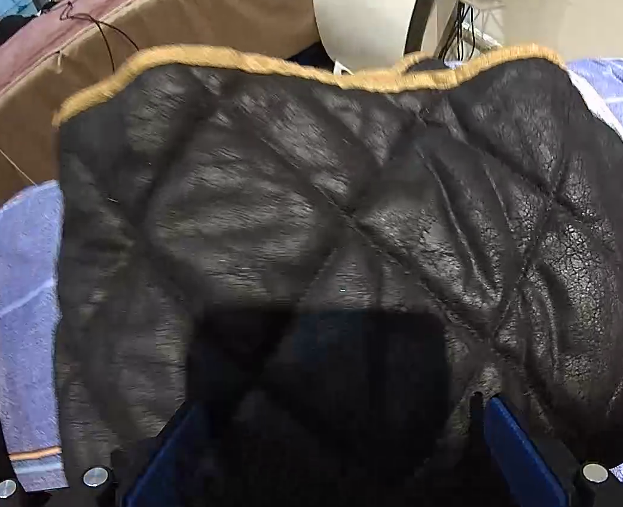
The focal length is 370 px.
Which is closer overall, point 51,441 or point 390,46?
point 51,441

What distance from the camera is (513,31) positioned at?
942 millimetres

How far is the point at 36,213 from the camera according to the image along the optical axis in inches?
12.97

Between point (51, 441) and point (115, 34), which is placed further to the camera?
point (115, 34)

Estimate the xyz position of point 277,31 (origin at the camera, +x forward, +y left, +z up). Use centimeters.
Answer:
(104.0, 12.4, 72.6)

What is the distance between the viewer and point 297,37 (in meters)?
1.111

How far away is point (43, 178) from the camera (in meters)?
0.824

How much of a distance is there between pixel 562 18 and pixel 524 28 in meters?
0.157

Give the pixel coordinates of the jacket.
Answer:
(348, 228)

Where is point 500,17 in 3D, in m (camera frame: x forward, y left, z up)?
(0.944, -0.612, 0.836)

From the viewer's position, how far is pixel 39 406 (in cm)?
24.5

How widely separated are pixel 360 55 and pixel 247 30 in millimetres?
357

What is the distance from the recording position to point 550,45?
2.806 feet

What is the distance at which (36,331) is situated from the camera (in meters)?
0.274

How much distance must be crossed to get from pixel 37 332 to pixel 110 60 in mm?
806

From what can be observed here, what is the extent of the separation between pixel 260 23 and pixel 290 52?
19.2 centimetres
